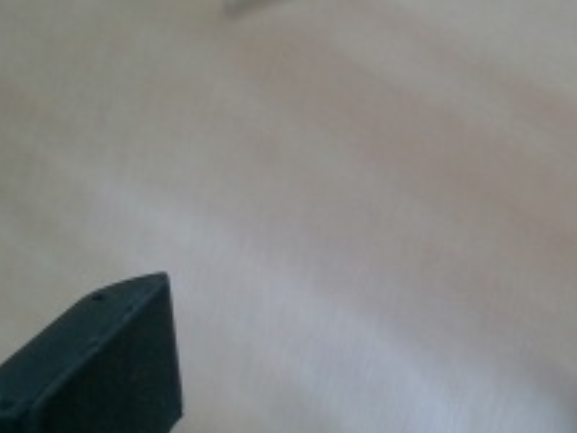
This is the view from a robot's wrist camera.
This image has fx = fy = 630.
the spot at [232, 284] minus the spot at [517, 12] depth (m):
-0.033
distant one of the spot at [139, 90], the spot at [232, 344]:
spot at [139, 90]
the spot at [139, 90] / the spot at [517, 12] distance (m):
0.101
